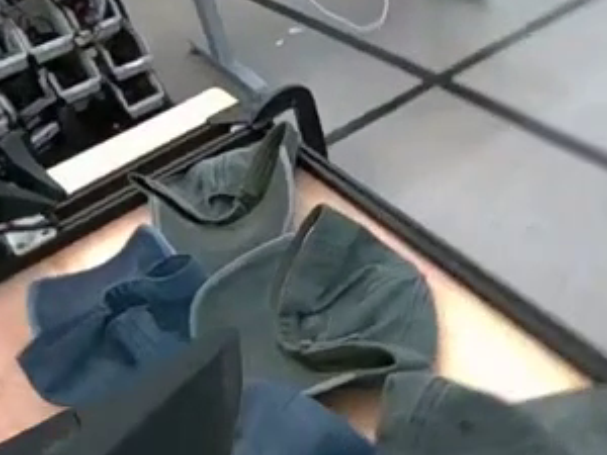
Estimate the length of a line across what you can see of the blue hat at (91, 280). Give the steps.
Actual size: about 14.5 cm
Edge pixels: (29, 312), (165, 243)
Size in the image = sqrt((165 - 29)^2 + (312 - 243)^2) = 153 px
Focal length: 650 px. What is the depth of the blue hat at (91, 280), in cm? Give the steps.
Distance from the camera = focal length * actual size / size in the image = 650 * 14.5 / 153 = 61.6 cm
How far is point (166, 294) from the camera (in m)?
0.634
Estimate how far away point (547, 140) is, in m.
2.165
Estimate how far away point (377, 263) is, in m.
0.624
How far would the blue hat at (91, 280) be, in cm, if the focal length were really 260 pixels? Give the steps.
Distance from the camera = focal length * actual size / size in the image = 260 * 14.5 / 153 = 24.6 cm
